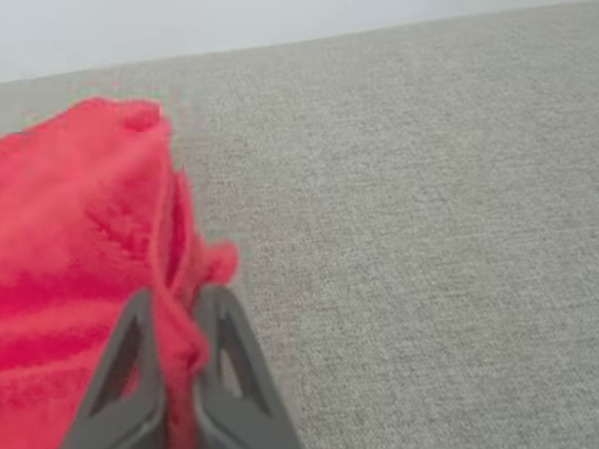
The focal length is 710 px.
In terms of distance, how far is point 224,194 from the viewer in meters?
0.26

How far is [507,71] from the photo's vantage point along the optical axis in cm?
34.4

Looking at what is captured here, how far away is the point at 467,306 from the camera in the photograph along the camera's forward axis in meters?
0.21

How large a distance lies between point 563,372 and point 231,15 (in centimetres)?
43.3

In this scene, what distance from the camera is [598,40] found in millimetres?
377

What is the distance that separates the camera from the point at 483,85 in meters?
0.33

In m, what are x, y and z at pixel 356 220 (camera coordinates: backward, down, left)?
(-0.241, -0.001, -0.019)

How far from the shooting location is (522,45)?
0.37m

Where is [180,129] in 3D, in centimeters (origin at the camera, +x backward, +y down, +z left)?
(-30.3, -4.1, 5.1)

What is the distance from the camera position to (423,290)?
21.3cm

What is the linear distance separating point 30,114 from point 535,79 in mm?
230

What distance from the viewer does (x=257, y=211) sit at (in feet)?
0.81

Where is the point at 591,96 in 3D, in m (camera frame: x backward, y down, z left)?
(-0.318, -0.053, -0.121)

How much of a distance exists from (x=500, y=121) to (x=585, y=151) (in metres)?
0.04

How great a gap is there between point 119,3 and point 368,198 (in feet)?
1.18

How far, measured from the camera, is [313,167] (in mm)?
271

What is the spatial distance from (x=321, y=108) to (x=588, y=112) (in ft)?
0.35
